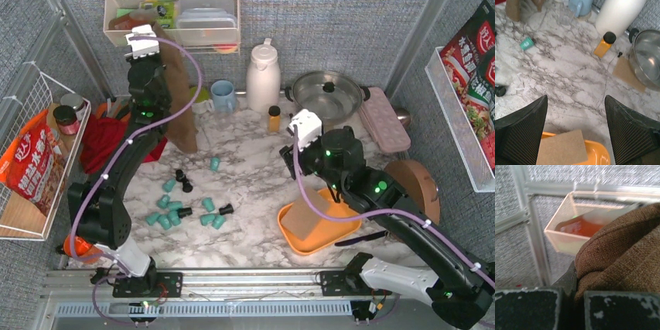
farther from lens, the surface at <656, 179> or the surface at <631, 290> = the surface at <656, 179>
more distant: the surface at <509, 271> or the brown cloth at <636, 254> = the surface at <509, 271>
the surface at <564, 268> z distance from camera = 0.631 m
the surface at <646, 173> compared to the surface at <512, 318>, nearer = the surface at <512, 318>
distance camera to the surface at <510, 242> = 0.482 m
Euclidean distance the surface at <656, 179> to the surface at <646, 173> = 0.028 m
